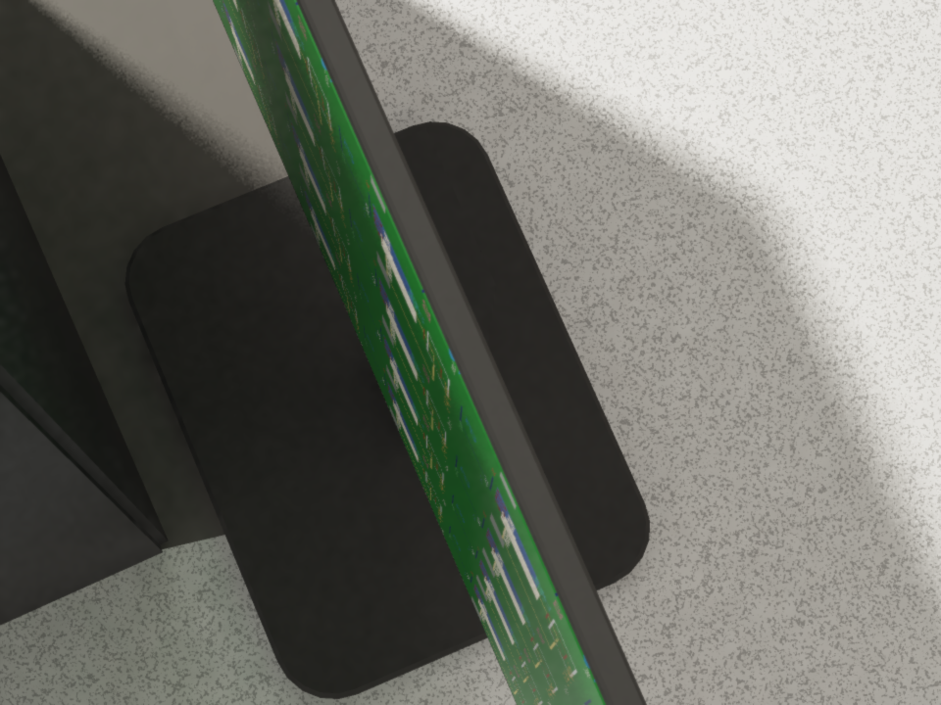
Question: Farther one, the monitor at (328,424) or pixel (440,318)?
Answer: the monitor at (328,424)

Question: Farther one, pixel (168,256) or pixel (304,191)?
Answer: pixel (168,256)

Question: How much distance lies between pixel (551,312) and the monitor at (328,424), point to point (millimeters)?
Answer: 108 mm

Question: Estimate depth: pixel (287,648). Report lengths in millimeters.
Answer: 924 mm

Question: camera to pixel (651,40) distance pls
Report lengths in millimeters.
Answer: 993 mm

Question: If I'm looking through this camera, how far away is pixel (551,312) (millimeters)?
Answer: 956 mm

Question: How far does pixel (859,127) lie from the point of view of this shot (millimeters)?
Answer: 987 mm

